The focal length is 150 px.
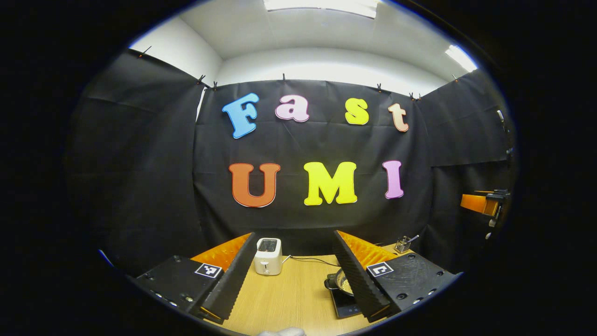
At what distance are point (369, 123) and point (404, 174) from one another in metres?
0.481

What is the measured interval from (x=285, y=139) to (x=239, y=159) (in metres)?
0.302

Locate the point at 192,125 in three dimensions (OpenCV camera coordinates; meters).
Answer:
(-0.678, -0.328, 0.757)

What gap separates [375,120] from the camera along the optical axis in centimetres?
91.6

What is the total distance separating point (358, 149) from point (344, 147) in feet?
0.317

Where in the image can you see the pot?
[343, 281]

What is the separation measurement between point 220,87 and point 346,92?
0.937 meters

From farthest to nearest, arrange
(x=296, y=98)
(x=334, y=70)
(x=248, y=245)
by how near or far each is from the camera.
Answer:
1. (x=334, y=70)
2. (x=296, y=98)
3. (x=248, y=245)

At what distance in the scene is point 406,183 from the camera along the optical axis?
843mm

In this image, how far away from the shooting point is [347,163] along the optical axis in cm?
85.8

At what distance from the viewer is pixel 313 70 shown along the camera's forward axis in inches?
40.37

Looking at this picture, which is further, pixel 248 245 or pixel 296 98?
pixel 296 98

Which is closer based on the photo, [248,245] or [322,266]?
[248,245]

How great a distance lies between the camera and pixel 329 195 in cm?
82.9

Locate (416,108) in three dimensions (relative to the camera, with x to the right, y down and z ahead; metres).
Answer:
(1.071, -0.626, 0.908)

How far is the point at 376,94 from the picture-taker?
37.15 inches

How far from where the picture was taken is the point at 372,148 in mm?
885

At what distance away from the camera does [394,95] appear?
3.194ft
